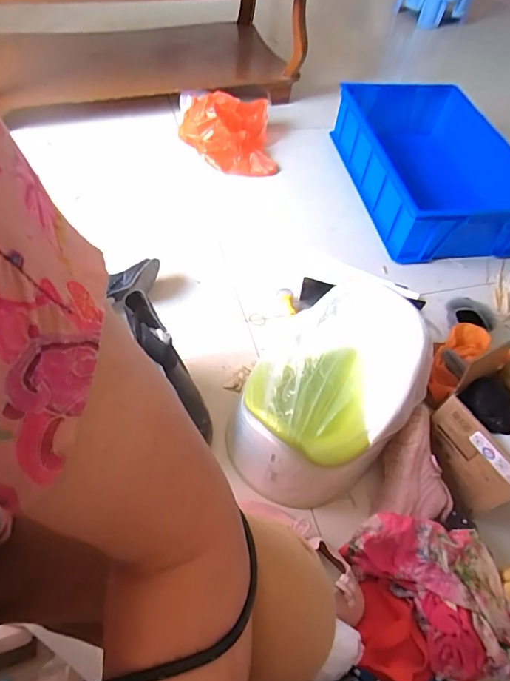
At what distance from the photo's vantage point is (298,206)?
1368 millimetres

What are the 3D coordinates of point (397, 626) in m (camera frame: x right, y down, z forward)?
(0.211, 0.428, 0.633)

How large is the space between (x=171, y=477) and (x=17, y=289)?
11.1cm

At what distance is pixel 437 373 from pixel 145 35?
1748mm

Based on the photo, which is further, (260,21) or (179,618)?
(260,21)

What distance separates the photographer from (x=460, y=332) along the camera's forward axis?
2.935ft

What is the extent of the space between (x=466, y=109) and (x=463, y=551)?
4.288ft

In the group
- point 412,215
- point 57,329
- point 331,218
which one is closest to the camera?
point 57,329

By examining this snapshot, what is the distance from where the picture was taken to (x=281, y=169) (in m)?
1.430

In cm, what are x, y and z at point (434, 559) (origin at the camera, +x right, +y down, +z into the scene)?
(27.0, 33.1, 64.5)

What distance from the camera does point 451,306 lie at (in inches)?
41.63

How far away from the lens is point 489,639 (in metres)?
0.617

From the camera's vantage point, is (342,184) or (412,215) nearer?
(412,215)

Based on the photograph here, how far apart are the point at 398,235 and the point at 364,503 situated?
71.9 centimetres

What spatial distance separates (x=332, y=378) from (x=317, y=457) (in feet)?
0.415

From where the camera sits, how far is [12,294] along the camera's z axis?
117 mm

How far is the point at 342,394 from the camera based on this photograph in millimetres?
681

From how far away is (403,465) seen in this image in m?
0.733

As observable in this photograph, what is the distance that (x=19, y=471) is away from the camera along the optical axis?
139 millimetres

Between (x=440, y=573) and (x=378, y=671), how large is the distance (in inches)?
6.52

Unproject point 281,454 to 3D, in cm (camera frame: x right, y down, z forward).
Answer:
(4.1, 18.2, 67.5)

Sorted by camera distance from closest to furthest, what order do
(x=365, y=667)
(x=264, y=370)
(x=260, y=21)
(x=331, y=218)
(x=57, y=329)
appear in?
(x=57, y=329)
(x=365, y=667)
(x=264, y=370)
(x=331, y=218)
(x=260, y=21)

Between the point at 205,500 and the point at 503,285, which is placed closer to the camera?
the point at 205,500
